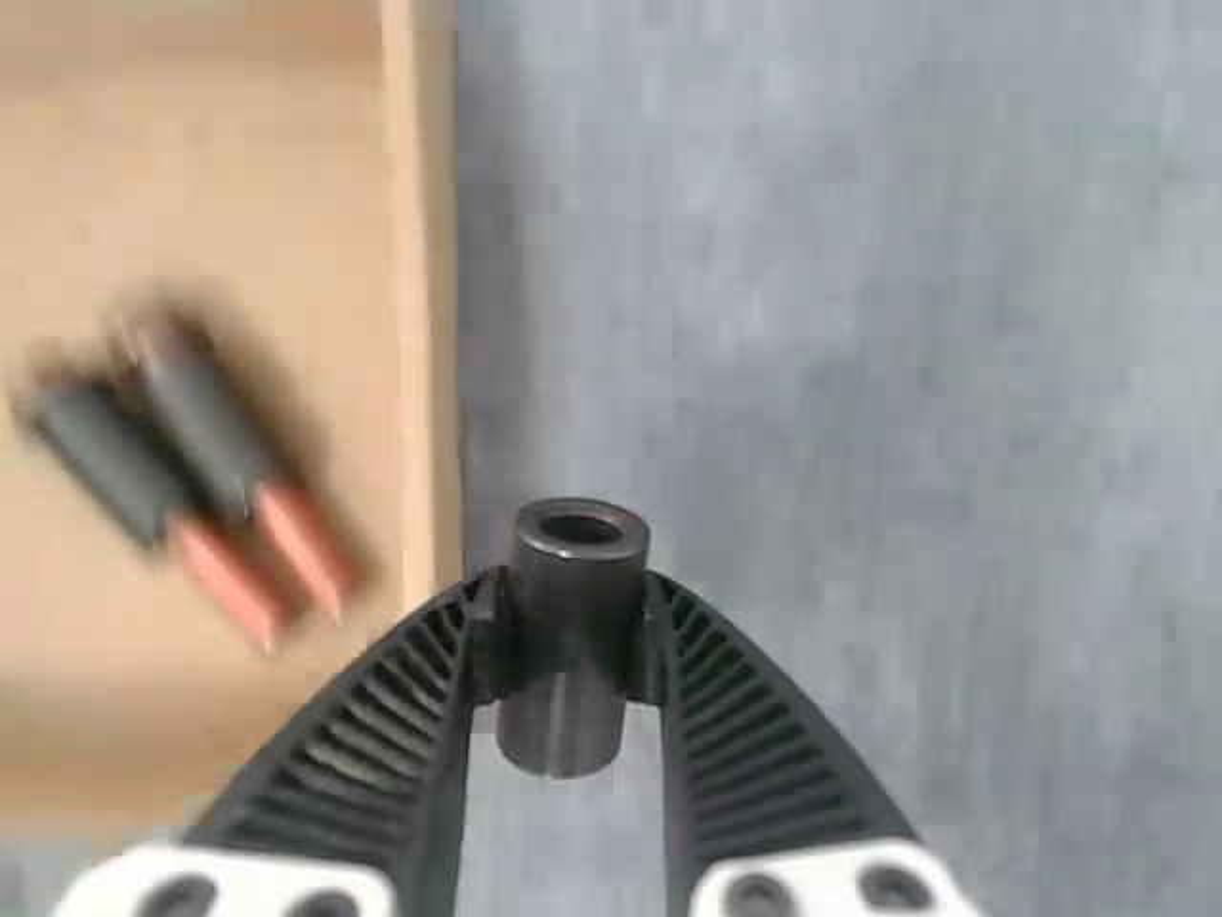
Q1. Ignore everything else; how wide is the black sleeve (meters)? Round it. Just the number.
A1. 0.02

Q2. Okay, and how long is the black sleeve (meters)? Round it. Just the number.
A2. 0.04

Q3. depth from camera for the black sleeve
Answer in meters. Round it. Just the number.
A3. 0.12

